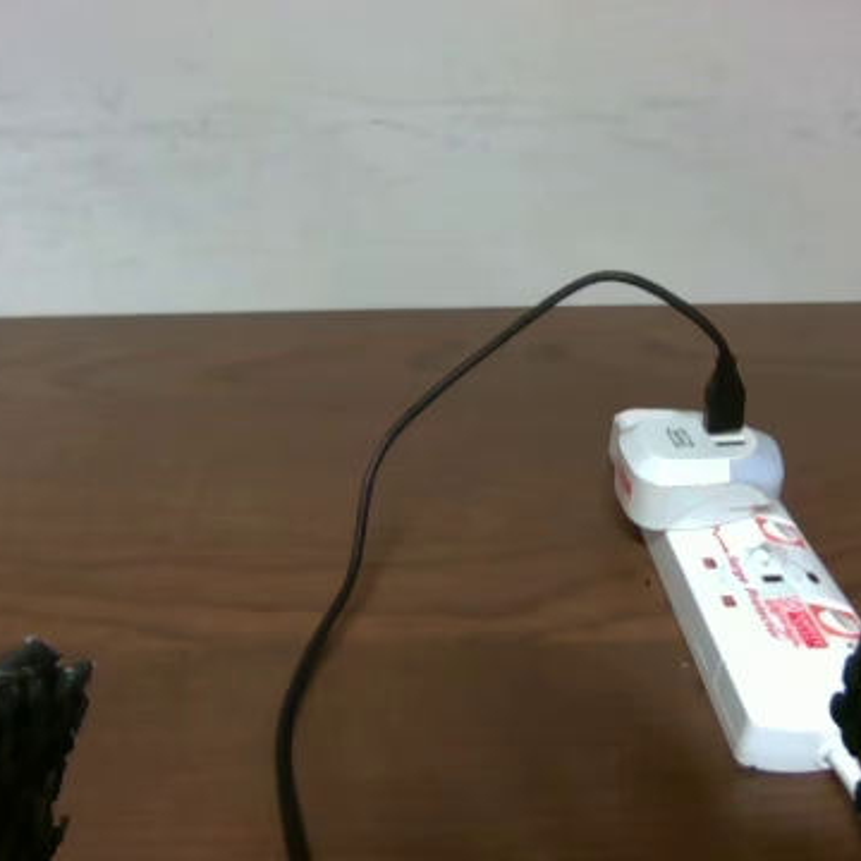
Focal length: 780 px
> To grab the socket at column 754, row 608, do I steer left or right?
right
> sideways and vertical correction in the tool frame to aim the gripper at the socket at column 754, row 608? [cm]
right: 12.4 and down: 12.0
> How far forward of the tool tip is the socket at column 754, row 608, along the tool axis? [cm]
17.6
